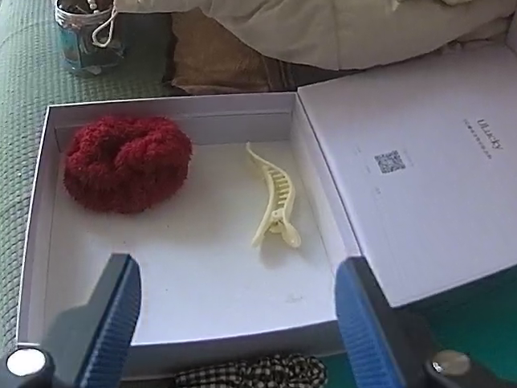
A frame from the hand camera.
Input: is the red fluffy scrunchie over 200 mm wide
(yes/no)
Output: No.
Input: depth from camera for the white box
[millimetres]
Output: 346
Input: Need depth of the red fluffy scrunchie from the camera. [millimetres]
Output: 383
